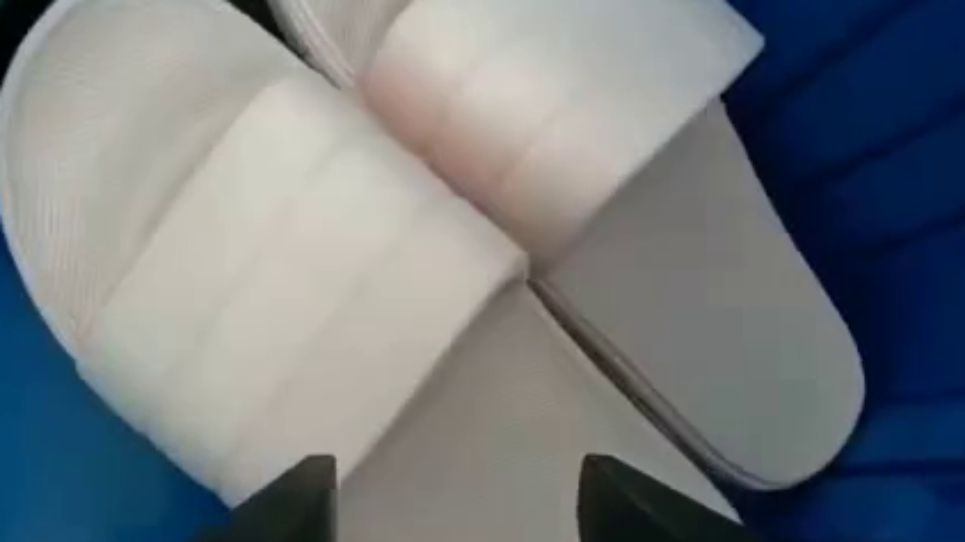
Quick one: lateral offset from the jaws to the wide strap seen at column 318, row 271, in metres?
left by 0.025 metres
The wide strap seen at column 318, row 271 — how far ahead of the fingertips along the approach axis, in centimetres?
6.9 centimetres
